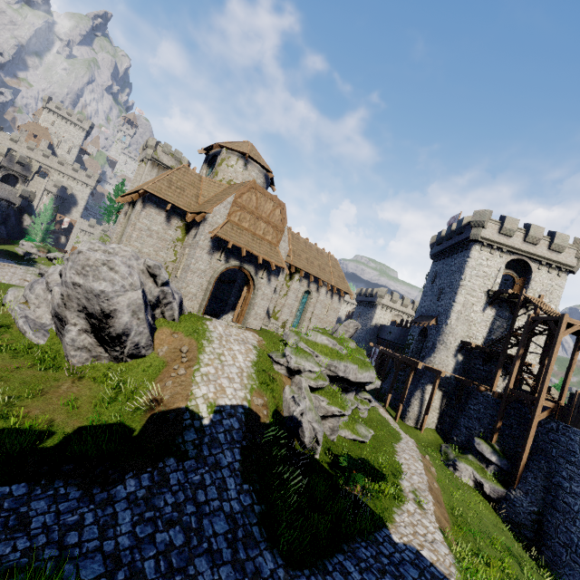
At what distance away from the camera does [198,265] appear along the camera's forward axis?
56.6 feet

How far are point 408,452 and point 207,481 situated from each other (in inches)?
618

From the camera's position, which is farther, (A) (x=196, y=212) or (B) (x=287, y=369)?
(A) (x=196, y=212)

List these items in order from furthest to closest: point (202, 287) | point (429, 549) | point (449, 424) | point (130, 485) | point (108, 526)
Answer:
point (449, 424)
point (202, 287)
point (429, 549)
point (130, 485)
point (108, 526)

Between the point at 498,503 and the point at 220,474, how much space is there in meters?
21.1

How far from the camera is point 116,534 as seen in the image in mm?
6246

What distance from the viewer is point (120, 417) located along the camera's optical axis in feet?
34.6

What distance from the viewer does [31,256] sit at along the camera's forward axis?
44.7m

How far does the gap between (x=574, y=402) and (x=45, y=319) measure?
31.4 meters

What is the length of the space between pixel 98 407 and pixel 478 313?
32.6 metres

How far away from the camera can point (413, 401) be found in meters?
28.5

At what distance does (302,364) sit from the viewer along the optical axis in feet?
50.6

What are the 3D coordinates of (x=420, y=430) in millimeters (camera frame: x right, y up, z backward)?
(12016, -12930, -26609)

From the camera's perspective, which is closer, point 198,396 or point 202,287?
point 198,396

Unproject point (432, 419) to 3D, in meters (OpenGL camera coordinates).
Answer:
(13.69, -12.39, -27.81)

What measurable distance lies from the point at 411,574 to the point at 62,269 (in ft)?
58.9

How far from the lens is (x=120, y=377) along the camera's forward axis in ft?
41.0

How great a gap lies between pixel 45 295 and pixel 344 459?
17952 mm

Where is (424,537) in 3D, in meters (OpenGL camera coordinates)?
(4.99, -9.18, -10.74)

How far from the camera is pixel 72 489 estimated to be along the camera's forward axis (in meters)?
7.15

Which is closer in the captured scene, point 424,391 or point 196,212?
point 196,212

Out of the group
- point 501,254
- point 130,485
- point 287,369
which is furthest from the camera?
point 501,254

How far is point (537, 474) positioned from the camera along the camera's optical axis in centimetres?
1841
